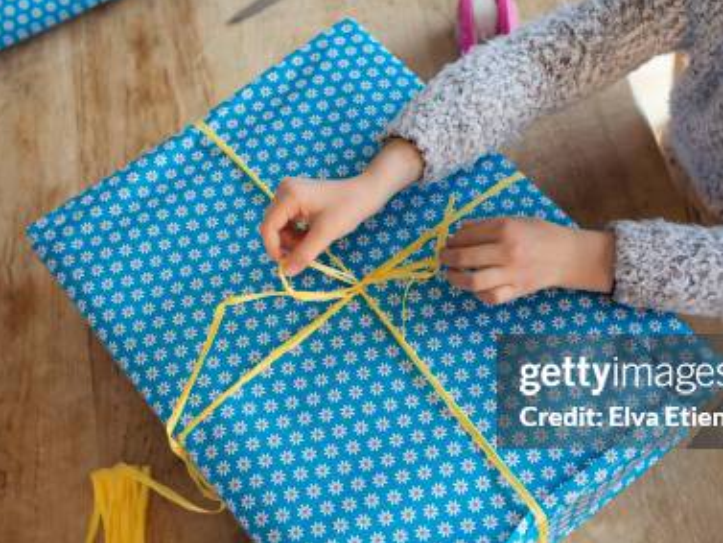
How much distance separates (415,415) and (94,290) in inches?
10.2

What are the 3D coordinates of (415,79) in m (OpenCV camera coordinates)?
(0.05, -0.16, 0.74)

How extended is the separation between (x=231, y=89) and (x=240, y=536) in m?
0.43

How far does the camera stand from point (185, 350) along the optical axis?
63cm

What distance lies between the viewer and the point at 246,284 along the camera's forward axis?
0.65 m

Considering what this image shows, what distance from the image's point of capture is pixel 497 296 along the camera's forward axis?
613 mm

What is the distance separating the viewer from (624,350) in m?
0.61

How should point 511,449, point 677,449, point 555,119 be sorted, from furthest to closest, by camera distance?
point 555,119 → point 677,449 → point 511,449

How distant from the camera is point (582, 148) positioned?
0.80 metres

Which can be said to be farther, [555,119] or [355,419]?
[555,119]

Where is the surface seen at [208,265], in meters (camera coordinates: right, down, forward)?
(-0.12, 0.00, 0.66)

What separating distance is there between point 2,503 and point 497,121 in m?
0.51

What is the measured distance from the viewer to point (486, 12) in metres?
0.84

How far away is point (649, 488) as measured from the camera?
678 mm

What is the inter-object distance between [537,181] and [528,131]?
0.17 feet

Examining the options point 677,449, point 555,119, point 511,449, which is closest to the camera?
point 511,449

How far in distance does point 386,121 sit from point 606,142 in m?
0.22

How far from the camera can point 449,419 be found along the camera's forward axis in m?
0.59

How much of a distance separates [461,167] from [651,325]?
0.19 metres

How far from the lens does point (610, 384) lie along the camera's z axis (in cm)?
60

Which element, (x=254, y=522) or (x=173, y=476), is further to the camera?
(x=173, y=476)

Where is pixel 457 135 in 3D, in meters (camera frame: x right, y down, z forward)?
(0.07, -0.11, 0.67)
